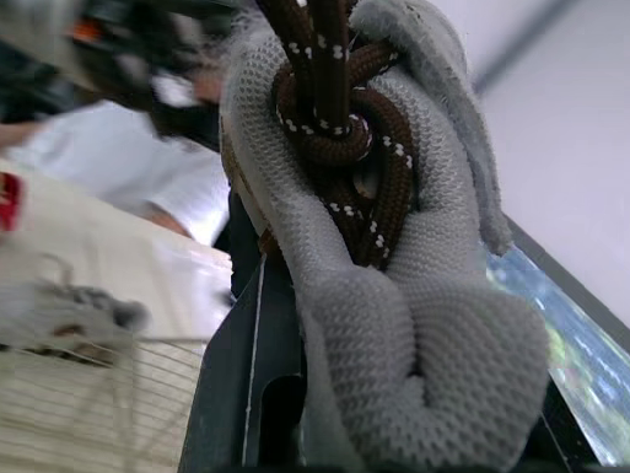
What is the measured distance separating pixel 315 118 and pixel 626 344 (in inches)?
37.99

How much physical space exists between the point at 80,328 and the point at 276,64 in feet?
1.38

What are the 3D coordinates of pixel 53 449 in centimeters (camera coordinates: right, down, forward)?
(-19.5, 15.8, 34.8)

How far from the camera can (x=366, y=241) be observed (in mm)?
68

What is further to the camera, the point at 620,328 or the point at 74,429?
the point at 620,328

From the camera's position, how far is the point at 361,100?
0.234 feet

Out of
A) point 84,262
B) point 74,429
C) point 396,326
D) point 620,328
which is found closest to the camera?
point 396,326

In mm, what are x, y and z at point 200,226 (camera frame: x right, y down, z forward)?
(-220, -19, 925)

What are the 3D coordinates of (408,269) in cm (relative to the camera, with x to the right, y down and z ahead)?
(1.3, 0.5, 6.6)

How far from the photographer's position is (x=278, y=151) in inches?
2.82

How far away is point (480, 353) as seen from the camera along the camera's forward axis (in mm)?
63

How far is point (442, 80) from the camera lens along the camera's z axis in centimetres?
7.5

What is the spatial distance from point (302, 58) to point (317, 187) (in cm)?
1.8

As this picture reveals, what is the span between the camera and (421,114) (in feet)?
0.24

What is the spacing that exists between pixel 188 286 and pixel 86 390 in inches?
10.49

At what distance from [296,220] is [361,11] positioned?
0.04 m

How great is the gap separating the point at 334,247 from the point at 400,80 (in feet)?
0.10

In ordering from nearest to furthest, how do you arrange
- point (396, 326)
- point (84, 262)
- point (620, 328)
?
point (396, 326) < point (84, 262) < point (620, 328)

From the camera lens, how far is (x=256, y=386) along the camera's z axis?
2.44 inches

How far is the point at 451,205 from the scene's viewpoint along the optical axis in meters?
0.07

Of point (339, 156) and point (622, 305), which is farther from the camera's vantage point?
point (622, 305)

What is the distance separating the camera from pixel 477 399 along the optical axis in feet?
0.21

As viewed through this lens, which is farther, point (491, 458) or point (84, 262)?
point (84, 262)
